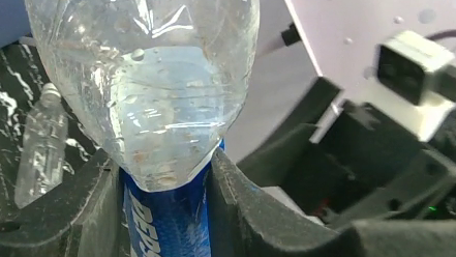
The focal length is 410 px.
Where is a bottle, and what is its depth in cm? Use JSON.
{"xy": [46, 129], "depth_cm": 61.8}
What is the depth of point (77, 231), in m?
0.074
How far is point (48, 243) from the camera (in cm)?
5.6
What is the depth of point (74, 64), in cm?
10.4
